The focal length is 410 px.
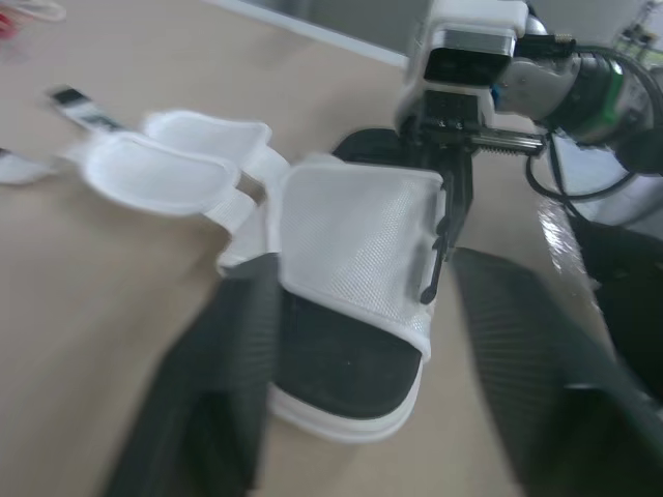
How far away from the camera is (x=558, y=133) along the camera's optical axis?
326mm

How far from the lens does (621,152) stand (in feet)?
1.094

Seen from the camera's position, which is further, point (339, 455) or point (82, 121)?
point (82, 121)

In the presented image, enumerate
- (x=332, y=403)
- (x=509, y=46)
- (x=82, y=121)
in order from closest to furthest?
(x=332, y=403), (x=509, y=46), (x=82, y=121)

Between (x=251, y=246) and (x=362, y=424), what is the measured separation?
10.1 cm

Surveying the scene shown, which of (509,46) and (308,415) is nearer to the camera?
(308,415)

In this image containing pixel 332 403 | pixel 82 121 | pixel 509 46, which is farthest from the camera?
pixel 82 121

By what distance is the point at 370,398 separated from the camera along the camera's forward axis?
0.169 m

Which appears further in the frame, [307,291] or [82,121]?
[82,121]

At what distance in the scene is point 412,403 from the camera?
182mm

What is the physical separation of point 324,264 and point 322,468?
91 mm

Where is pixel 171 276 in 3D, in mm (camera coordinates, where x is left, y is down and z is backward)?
(94, 16, -235)

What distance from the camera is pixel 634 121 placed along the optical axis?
0.303 m

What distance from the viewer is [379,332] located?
184 mm

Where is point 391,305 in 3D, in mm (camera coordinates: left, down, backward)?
(-26, 25, -180)

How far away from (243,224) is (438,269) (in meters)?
0.109

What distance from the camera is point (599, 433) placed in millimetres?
61

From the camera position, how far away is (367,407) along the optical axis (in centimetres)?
16.7

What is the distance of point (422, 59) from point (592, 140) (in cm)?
17.9

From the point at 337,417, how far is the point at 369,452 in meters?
0.039

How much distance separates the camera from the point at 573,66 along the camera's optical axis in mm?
284

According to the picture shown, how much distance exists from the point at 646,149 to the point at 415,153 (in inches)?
8.22

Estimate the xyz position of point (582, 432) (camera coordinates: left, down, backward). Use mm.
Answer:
(-40, 29, -63)
